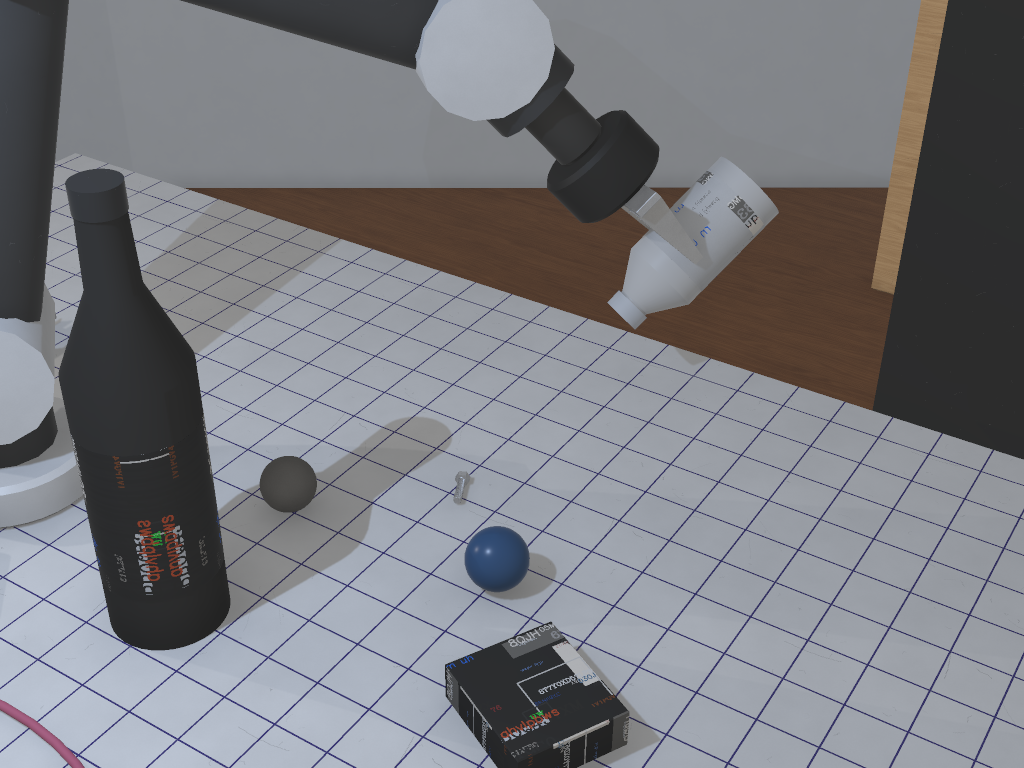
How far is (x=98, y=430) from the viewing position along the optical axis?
75.6cm

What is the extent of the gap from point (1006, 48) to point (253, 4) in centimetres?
139.6

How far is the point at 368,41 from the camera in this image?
90.0 centimetres

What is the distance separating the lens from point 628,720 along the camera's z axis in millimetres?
774

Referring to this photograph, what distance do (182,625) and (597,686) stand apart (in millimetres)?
260

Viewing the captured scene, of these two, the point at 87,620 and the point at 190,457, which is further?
the point at 87,620

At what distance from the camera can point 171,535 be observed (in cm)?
80.2

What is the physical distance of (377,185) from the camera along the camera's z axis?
3.133m

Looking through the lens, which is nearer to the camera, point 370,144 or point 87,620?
point 87,620

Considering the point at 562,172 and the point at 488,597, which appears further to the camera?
the point at 562,172

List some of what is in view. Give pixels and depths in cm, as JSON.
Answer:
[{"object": "bolt", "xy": [460, 486], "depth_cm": 97.5}, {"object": "box", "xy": [536, 702], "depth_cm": 77.5}]

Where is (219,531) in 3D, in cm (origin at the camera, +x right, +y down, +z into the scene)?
(-18.2, 9.2, 84.6)

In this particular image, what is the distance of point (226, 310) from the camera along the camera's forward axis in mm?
1194

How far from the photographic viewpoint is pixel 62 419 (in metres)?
0.994

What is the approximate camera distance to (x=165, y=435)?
767 millimetres

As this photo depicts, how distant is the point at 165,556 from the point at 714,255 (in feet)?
1.503

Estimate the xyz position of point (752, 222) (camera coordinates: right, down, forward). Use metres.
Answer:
(0.179, -0.120, 1.015)

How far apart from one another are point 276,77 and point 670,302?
2.146 meters
